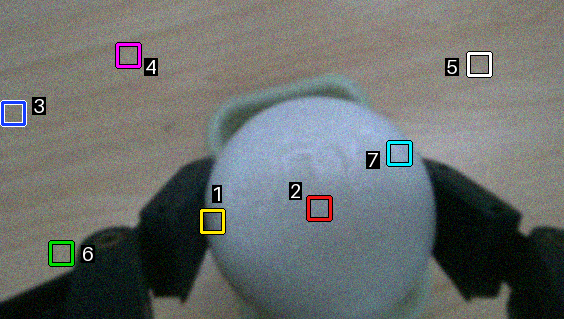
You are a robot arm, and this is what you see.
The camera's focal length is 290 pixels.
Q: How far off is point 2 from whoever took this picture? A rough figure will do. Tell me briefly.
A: Relative to the camera, point 2 sits at a depth of 0.07 m.
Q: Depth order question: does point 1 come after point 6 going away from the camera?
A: no
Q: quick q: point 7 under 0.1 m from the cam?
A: yes
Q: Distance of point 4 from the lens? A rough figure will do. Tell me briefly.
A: Point 4 lies at roughly 0.20 m from the camera.
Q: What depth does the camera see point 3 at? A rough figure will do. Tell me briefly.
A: The estimated depth of point 3 from the camera is 0.19 m.
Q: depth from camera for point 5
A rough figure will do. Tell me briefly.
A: The camera sees point 5 at a depth of 0.18 m.
